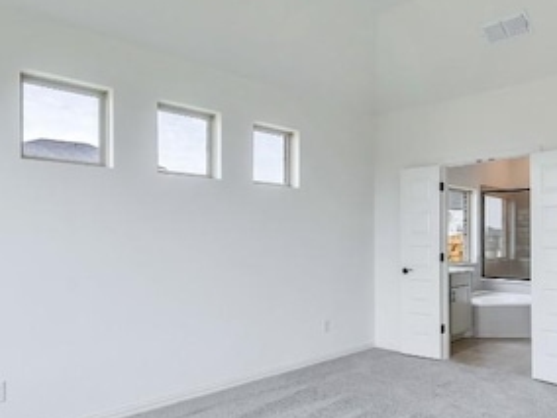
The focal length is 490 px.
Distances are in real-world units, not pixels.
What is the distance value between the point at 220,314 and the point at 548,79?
3564 mm

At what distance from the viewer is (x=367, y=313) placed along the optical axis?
5.53m

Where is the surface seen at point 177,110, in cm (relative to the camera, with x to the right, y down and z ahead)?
(-80, -79, 417)

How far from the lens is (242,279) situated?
14.3 feet

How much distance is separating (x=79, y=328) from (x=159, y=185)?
119 cm

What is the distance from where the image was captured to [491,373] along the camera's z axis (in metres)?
4.40

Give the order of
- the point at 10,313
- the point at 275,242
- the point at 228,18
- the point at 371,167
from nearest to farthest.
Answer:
the point at 10,313 → the point at 228,18 → the point at 275,242 → the point at 371,167

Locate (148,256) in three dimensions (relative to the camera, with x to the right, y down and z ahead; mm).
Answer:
(-966, 370, 3796)

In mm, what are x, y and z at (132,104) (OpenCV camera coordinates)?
(-1057, -752, 3780)

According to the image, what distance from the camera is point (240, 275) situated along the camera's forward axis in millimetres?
4352

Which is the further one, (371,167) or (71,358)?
(371,167)

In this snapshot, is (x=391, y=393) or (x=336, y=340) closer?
(x=391, y=393)

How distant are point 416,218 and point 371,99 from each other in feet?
4.61

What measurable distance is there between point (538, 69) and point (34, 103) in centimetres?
403

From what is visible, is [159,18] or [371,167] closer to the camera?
[159,18]

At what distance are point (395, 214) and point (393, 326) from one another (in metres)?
1.26

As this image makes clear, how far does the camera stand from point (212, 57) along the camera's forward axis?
13.7 ft

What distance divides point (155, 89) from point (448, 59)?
2.61 metres

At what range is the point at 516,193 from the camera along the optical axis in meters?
7.92

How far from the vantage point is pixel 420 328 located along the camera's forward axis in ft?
16.8

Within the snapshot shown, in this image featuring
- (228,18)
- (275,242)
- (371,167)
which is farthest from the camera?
(371,167)

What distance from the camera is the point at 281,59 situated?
443 cm

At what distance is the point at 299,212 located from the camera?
486 centimetres
